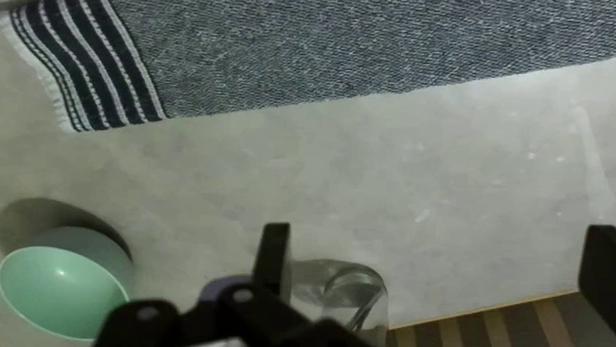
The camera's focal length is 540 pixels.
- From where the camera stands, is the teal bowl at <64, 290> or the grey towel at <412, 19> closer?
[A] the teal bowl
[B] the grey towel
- [B]
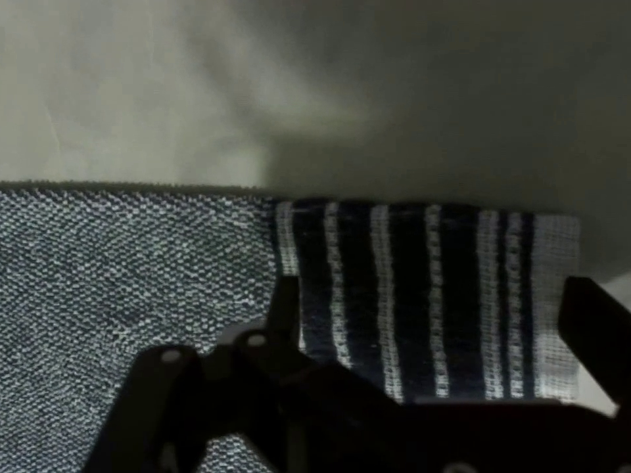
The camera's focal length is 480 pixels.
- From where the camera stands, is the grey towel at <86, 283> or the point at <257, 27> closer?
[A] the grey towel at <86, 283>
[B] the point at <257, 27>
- [B]
